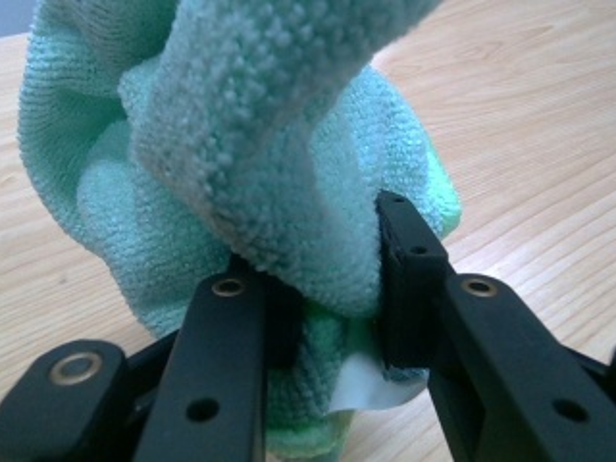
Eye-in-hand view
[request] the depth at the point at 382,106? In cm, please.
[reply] 9.7 cm
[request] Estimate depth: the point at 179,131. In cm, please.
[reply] 6.4 cm
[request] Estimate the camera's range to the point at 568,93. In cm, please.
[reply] 33.2 cm
